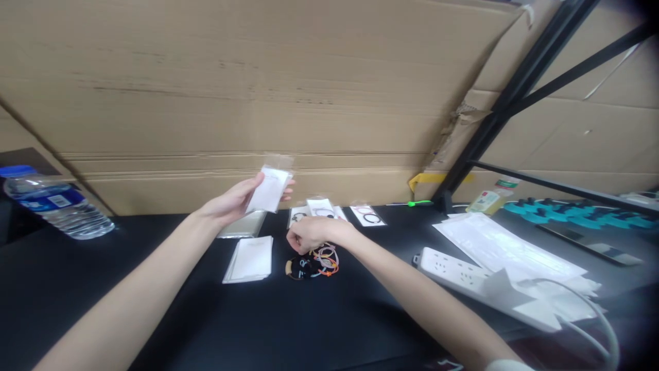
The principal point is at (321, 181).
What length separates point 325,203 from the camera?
0.493 m

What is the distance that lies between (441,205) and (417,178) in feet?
0.533

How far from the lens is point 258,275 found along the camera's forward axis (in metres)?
0.300

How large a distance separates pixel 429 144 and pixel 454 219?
1.029ft

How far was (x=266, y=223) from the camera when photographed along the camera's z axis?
1.396 ft

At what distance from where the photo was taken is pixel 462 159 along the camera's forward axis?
468 mm

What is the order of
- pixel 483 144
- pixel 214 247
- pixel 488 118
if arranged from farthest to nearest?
1. pixel 483 144
2. pixel 488 118
3. pixel 214 247

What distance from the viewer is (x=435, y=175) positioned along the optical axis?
52.2cm

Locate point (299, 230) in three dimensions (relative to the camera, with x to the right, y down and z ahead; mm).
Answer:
(-40, 119, 292)

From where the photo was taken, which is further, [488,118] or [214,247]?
[488,118]

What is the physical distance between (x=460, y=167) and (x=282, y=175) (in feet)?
1.766

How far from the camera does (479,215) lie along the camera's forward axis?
497 millimetres

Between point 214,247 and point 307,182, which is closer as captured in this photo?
point 214,247

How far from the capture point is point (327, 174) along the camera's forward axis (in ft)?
1.540

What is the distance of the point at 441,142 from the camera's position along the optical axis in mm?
475

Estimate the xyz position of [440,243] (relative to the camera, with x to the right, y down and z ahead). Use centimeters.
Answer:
(31.6, 21.6, 41.9)

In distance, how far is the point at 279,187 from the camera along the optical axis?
0.295m

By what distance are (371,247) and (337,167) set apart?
29.5 cm

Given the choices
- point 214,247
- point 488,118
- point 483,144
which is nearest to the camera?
point 214,247

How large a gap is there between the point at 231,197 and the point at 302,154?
237 mm

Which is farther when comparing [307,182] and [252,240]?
[307,182]

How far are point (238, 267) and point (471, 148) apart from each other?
0.696 metres

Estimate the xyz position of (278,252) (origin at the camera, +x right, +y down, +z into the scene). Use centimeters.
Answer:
(-9.3, 20.4, 34.9)
